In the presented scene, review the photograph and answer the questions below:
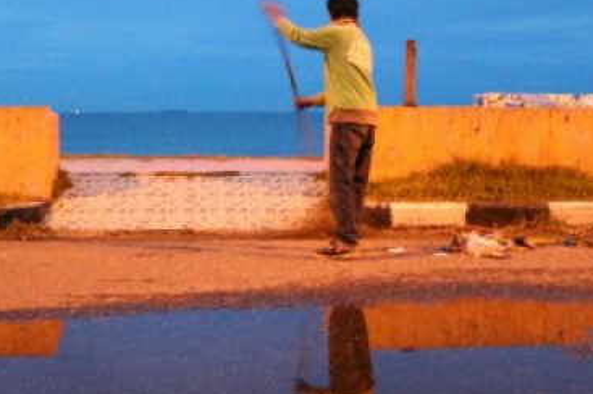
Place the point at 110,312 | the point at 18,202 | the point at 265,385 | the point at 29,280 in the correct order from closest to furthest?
the point at 265,385 → the point at 110,312 → the point at 29,280 → the point at 18,202

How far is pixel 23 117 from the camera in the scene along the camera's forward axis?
11.3 m

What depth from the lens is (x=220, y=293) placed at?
267 inches

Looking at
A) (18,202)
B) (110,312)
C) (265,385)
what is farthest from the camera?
(18,202)

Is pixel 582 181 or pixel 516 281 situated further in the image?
pixel 582 181

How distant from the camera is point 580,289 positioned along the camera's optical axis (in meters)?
6.88

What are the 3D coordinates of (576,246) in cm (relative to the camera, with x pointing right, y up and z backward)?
(227, -40, -916)

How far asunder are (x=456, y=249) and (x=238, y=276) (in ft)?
7.05

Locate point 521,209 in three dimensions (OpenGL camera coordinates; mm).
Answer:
(2140, -117, -10763)

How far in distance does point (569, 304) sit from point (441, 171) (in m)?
5.46

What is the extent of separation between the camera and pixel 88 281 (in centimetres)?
722

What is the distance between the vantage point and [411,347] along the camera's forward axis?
5.21m

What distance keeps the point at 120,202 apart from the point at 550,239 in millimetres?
4382

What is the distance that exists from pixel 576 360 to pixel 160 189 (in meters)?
7.62

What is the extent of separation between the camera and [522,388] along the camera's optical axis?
14.5 feet

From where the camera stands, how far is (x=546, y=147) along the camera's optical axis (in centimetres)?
1194

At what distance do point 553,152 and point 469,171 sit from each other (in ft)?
3.21

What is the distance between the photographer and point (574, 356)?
197 inches

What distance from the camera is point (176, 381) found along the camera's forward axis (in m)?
4.54

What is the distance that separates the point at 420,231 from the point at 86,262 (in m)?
3.53

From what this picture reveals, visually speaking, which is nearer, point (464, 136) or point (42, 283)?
point (42, 283)

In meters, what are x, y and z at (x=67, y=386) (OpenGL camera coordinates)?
(-0.91, -0.76, -4.49)

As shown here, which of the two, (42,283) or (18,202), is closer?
(42,283)
